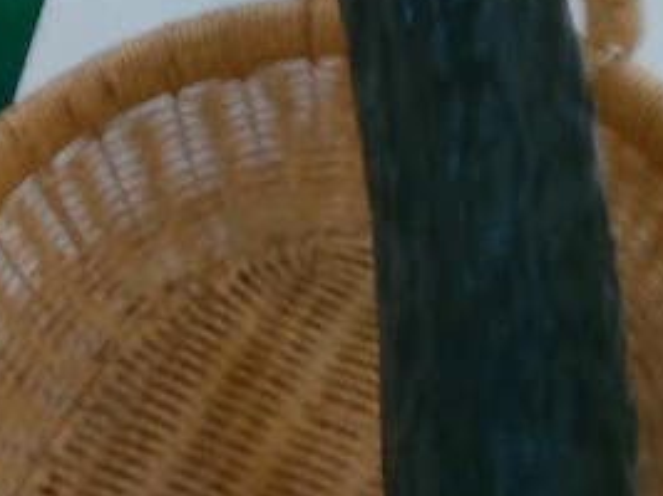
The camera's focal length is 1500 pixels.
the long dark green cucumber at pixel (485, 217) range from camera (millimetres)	160
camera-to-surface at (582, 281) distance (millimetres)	161
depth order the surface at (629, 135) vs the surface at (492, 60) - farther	surface at (629, 135)
